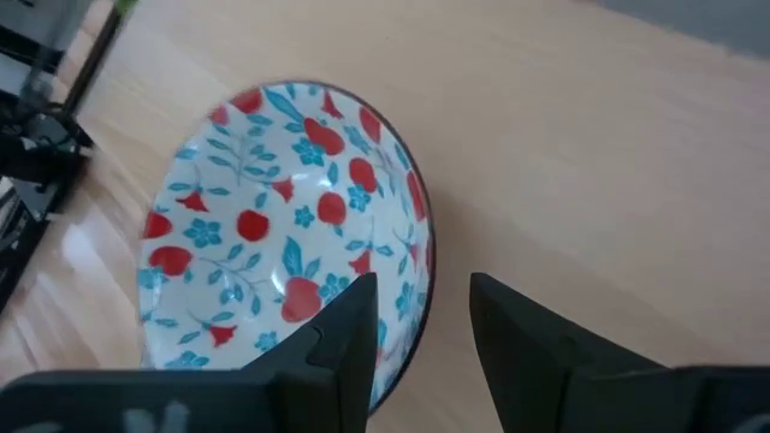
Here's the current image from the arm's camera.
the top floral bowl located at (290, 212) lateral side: left
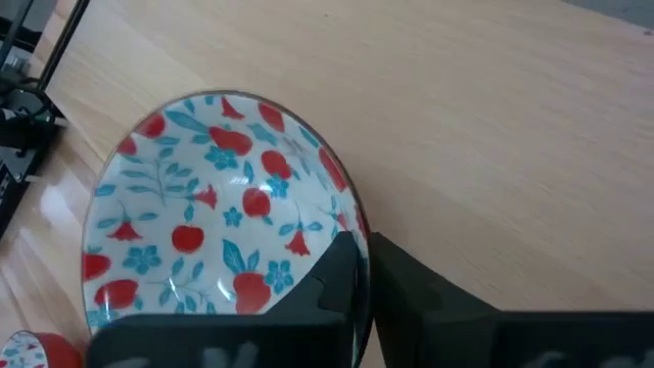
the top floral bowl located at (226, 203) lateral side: left
